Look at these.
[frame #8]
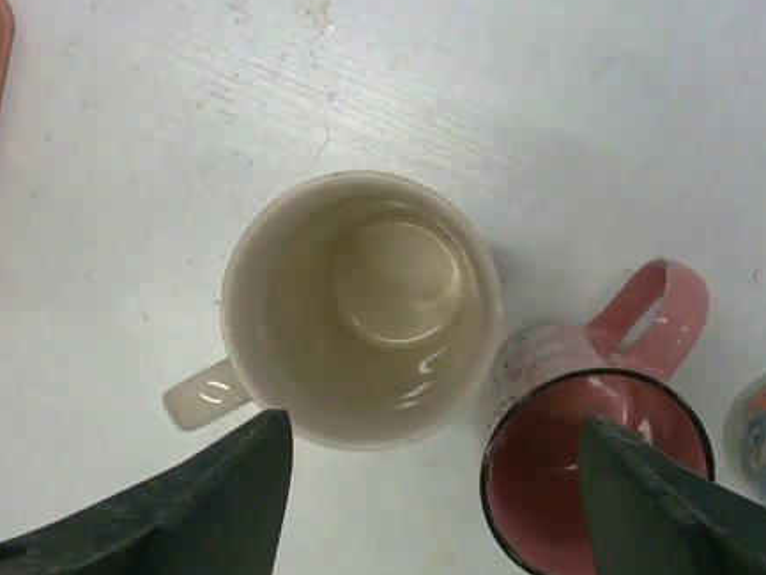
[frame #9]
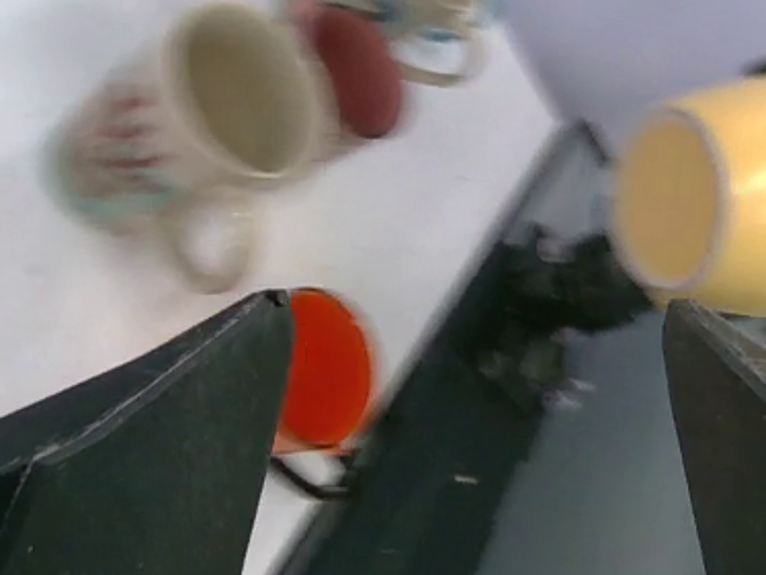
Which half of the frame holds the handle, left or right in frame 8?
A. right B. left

A. right

